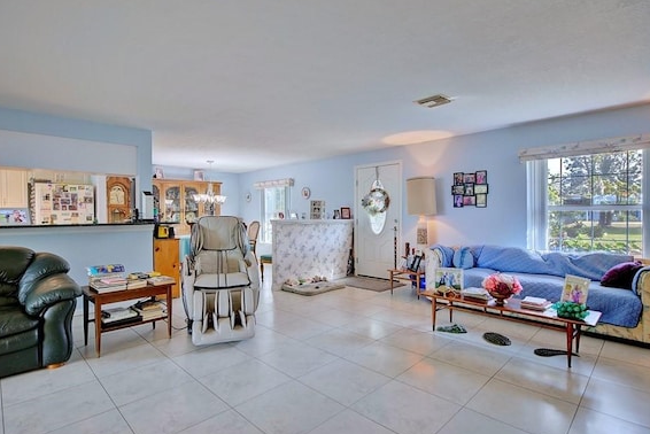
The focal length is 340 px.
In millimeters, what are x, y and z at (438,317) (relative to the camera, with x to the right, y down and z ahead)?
(1288, 1146, 3880)

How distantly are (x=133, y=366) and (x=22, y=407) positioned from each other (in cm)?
67

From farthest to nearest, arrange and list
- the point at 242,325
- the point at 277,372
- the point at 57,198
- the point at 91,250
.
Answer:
the point at 57,198 > the point at 91,250 > the point at 242,325 > the point at 277,372

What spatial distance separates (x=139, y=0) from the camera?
1.81m

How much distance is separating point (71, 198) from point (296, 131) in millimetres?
4398

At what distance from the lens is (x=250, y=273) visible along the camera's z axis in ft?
10.8

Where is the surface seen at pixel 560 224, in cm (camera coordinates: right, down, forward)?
(297, 9, 430)

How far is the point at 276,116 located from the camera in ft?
13.2

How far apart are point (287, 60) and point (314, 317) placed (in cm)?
269

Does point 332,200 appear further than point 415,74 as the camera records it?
Yes

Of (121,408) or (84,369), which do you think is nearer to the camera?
(121,408)

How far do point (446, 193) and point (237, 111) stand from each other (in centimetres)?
331

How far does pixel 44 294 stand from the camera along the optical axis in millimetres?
2543

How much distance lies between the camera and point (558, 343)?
3.11 m

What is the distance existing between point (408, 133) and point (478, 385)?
3.50 meters

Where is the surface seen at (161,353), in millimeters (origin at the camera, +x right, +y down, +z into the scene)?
(-1402, 1164, 2877)

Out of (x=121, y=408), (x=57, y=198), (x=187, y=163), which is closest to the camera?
(x=121, y=408)

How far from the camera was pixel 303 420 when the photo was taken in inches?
76.6

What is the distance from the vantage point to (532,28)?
2.13m

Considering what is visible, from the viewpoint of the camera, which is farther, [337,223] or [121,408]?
[337,223]

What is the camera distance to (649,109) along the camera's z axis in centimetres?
361

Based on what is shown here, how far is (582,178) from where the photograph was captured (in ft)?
13.6

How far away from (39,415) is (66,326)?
79 centimetres
